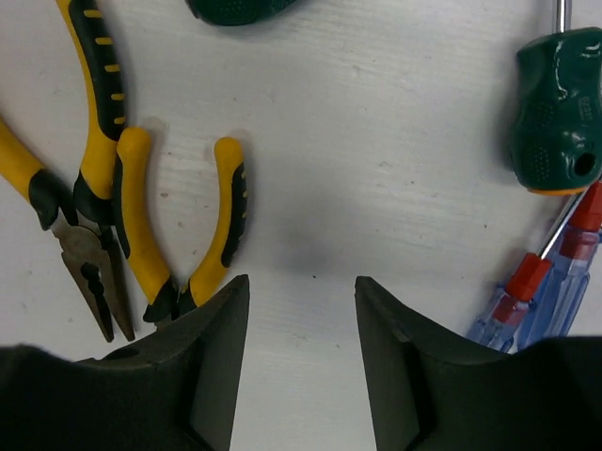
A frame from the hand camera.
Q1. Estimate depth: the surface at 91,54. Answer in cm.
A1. 13.4 cm.

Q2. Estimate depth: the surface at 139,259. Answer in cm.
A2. 16.7 cm.

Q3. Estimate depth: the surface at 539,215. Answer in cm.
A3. 17.8 cm.

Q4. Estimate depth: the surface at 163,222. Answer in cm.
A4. 17.5 cm.

